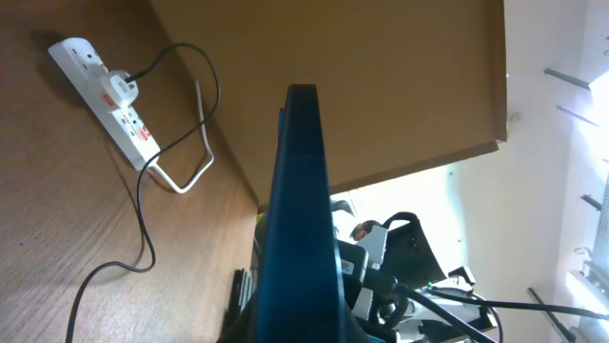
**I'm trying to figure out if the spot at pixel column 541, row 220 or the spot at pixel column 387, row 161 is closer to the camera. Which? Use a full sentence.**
The spot at pixel column 541, row 220 and the spot at pixel column 387, row 161 differ in depth, and the closer of them is the spot at pixel column 387, row 161.

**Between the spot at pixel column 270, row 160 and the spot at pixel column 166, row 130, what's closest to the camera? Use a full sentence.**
Looking at the spot at pixel column 270, row 160 and the spot at pixel column 166, row 130, the camera sits closer to the spot at pixel column 166, row 130.

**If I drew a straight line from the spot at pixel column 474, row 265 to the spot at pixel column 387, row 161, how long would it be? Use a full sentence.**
Going straight from the spot at pixel column 474, row 265 to the spot at pixel column 387, row 161 covers 3498 mm.

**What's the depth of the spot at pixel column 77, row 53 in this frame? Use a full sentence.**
Relative to the camera, the spot at pixel column 77, row 53 sits at a depth of 423 mm.

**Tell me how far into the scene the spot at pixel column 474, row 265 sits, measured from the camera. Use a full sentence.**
From the look of it, the spot at pixel column 474, row 265 is 3737 mm from the camera.

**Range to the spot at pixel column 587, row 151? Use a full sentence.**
The distance from the camera to the spot at pixel column 587, row 151 is 2849 mm.

